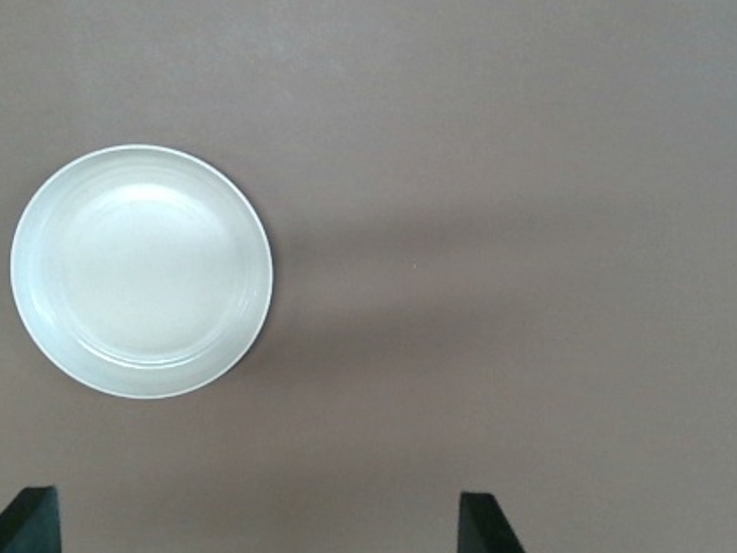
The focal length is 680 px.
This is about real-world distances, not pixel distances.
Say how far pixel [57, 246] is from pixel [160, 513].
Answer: About 24.1 cm.
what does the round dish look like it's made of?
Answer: It looks like glazed ceramic, though it could be a glossy plastic.
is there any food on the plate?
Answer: No, the plate is empty.
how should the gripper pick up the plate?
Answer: Grip it gently by the rim and keep it level, since it may be breakable.
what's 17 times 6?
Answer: It's 102.
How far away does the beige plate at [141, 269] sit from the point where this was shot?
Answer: About 52.3 cm.
